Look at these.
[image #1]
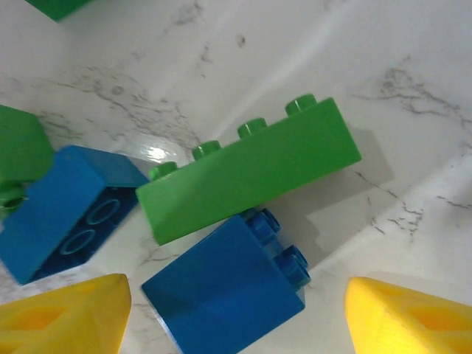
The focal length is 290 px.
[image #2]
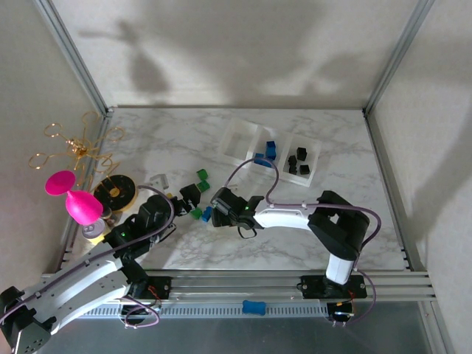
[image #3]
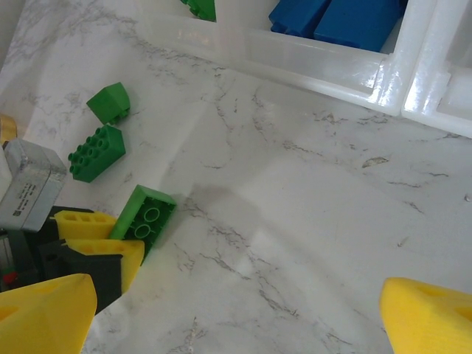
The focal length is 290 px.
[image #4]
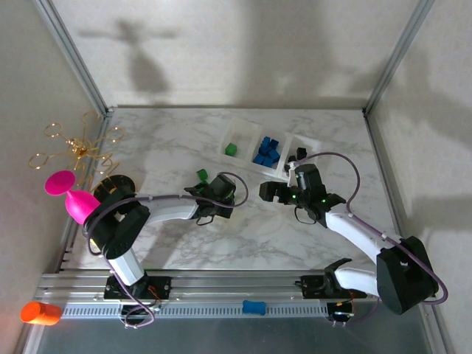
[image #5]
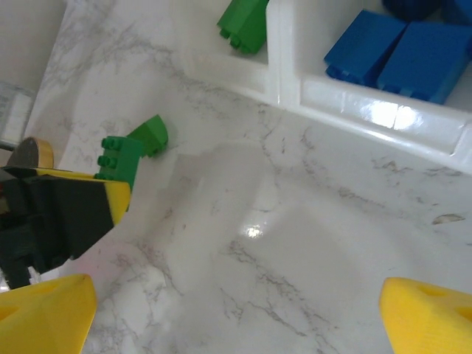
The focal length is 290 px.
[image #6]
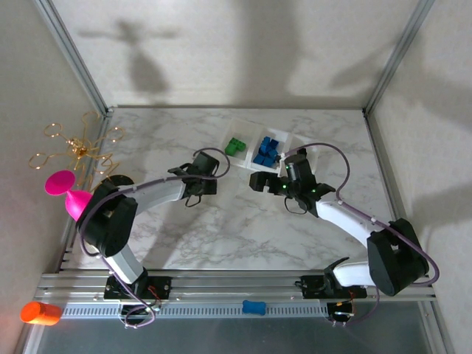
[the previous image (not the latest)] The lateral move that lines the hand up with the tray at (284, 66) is 1.1 inches right.
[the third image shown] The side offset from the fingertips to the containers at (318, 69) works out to 1.8 inches right.
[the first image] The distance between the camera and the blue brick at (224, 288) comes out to 3.2 inches.
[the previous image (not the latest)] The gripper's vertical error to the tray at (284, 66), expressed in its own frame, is 2.4 inches up.
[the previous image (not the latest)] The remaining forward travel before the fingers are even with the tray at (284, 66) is 5.0 inches.
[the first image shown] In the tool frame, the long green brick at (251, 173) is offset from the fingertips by 0.1 inches right, 1.5 inches up and 0.2 inches forward.
